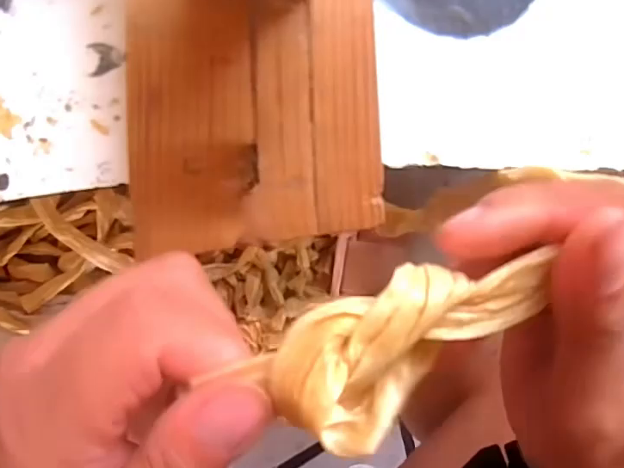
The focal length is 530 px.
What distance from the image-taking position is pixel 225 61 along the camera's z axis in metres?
0.172

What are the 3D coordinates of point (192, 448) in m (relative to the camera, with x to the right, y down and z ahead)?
(-0.026, 0.046, 0.106)

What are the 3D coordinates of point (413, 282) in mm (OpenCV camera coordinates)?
(21, 10, 109)

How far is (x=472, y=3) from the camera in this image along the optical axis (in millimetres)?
221

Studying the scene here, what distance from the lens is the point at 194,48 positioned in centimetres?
17.0

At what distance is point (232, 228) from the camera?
17.7 cm

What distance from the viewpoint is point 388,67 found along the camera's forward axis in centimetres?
21.8

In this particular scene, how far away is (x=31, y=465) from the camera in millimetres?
99

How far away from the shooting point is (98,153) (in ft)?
0.654

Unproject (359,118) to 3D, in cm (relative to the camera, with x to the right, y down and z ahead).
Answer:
(1.6, -4.1, 18.0)

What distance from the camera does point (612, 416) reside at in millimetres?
116

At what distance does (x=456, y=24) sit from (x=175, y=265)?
0.173 metres

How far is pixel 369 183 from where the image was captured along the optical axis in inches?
7.18
